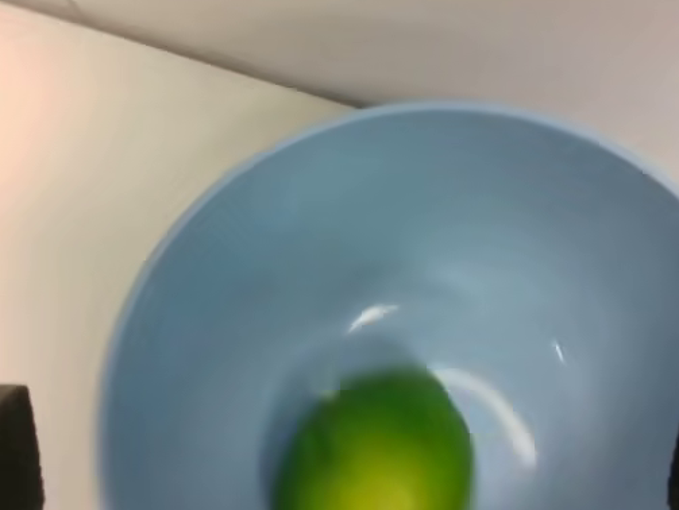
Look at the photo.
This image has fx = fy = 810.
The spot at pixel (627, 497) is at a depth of ten inches.
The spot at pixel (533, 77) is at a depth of twelve inches.
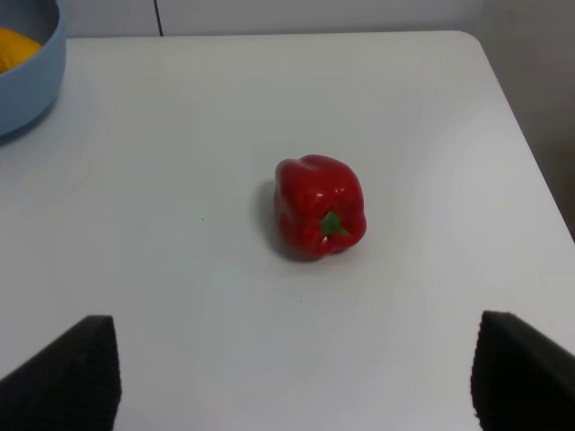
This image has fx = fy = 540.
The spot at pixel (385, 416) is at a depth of fifteen inches.
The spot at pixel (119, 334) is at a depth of seventeen inches.
